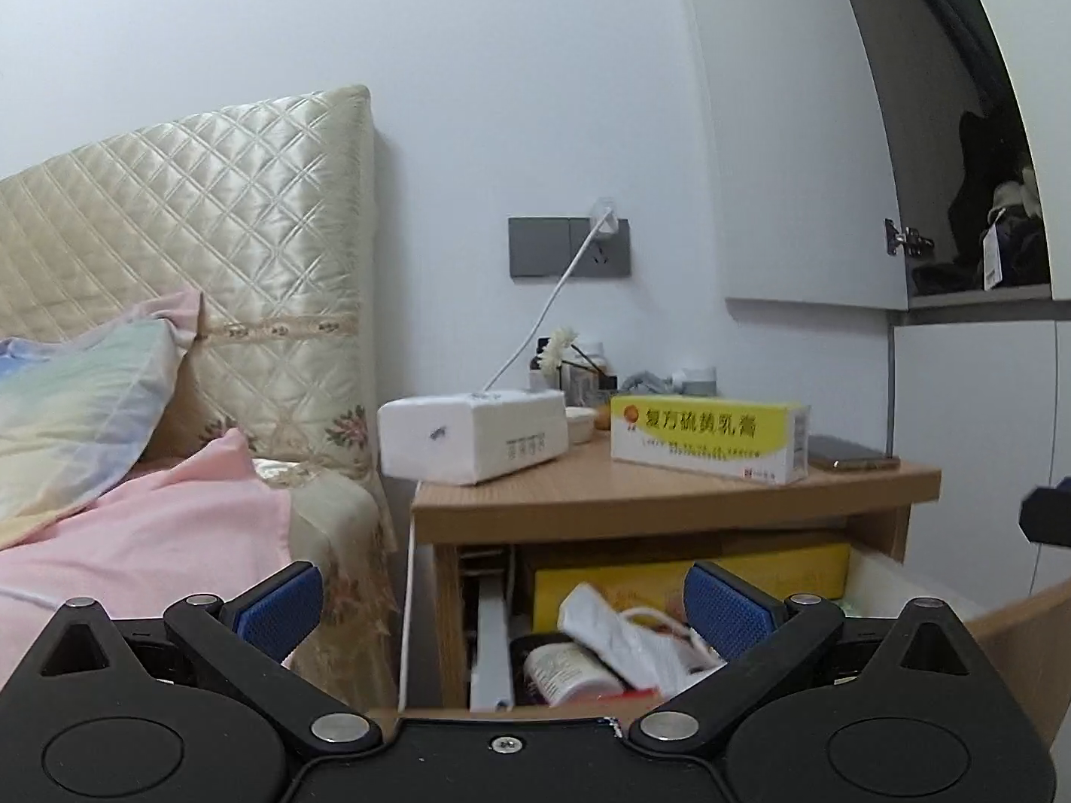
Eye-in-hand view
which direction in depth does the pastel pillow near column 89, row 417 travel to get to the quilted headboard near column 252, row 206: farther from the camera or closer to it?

Farther

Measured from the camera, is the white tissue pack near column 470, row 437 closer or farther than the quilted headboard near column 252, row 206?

Closer

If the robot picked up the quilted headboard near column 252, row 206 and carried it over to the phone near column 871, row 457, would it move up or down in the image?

Down

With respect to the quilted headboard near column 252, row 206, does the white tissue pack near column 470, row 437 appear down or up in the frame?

Down

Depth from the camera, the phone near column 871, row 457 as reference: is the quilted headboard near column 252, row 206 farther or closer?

Farther

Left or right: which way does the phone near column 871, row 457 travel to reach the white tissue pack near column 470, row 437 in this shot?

Left

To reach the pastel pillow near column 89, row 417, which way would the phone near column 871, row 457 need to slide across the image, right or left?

Left

